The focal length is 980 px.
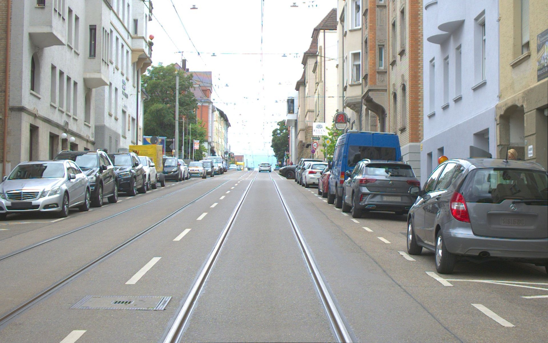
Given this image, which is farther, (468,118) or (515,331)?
(468,118)

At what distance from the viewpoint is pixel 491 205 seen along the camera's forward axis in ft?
42.2

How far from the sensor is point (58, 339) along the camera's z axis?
8152 mm

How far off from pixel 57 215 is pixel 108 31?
2672 centimetres

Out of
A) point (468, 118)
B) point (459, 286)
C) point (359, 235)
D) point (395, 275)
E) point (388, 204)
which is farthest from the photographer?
point (468, 118)

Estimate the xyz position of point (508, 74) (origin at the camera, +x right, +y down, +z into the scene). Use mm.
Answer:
(5892, -2312, 24363)

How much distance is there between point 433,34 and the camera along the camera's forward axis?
35673 mm

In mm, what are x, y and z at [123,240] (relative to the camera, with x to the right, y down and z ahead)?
(-2649, 1281, 17435)

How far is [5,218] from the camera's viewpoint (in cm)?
2462

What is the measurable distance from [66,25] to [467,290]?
30.1 metres

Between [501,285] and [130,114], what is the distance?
5233cm

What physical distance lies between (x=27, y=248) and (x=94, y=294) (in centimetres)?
529

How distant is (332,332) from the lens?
28.2ft

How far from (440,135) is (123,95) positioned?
30.1m

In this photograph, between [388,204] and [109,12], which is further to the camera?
[109,12]

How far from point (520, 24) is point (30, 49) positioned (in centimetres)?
2059

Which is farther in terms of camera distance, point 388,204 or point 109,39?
point 109,39

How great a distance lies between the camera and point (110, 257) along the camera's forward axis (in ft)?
48.2

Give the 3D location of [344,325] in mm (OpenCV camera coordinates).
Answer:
(670, 1432, 8990)

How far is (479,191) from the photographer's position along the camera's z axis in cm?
1274

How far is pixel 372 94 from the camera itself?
57246 mm

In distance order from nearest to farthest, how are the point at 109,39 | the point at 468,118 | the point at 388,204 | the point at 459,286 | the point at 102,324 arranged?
the point at 102,324 < the point at 459,286 < the point at 388,204 < the point at 468,118 < the point at 109,39

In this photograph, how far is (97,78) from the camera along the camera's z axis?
50.3m
